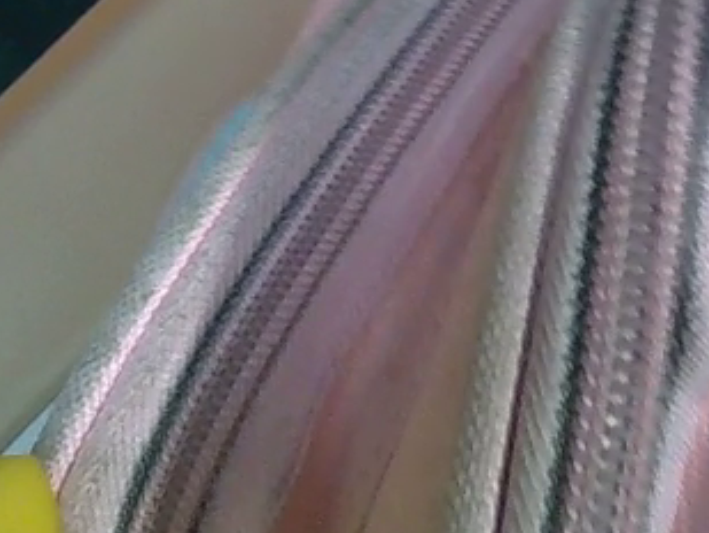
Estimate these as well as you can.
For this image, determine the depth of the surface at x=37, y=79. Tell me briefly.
Close to 16.7 in.
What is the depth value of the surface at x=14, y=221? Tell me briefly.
17.7 in or so.
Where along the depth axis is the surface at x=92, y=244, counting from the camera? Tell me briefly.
The camera is 18.5 in from the surface at x=92, y=244.
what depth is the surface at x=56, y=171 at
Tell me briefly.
Depth: 17.5 in.
